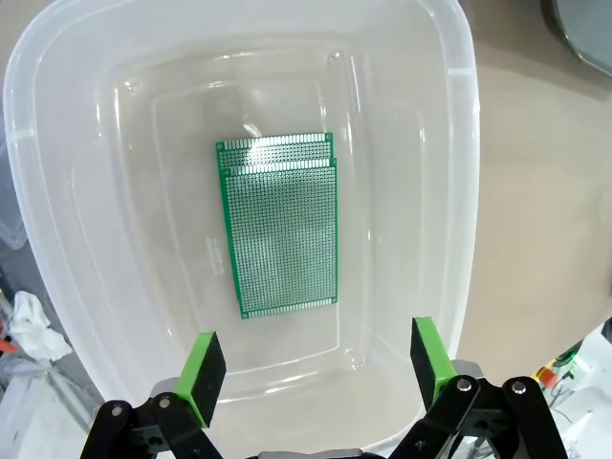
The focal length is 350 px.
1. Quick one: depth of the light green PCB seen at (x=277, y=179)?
241 mm.
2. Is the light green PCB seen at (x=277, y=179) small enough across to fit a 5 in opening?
Yes.
